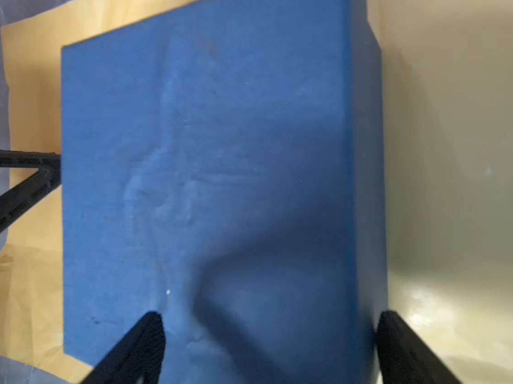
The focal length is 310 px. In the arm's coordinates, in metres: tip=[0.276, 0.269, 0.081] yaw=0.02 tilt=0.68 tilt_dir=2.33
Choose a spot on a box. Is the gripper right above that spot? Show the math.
Box: at (219, 148)
Spot straight below the gripper: (271, 329)
Gap right in the picture: about -0.018 m
Gap up in the picture: about 0.053 m
Picture right, in the arm's axes = (cos(yaw), sin(yaw)) = (cos(0.02), sin(0.02)) = (1.000, 0.020)
Picture up, in the arm's axes = (-sin(yaw), cos(yaw)) = (-0.020, 1.000)
Move = gap right * picture right + gap up * picture up = -0.018 * (1.000, 0.020) + 0.053 * (-0.020, 1.000) = (-0.019, 0.053) m
Goal = tip + move = (0.276, 0.269) + (-0.019, 0.053) = (0.257, 0.322) m
Distance to move = sqrt((-0.019)^2 + 0.053^2) = 0.056 m
Lined up (within 0.02 m)? 0.056 >= 0.02, so no
